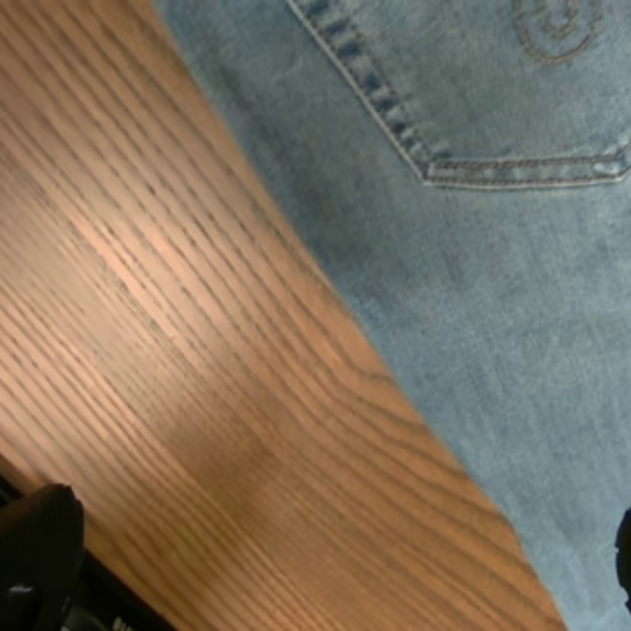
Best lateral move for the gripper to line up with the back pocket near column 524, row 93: right.
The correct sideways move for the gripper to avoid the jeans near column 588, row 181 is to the left.
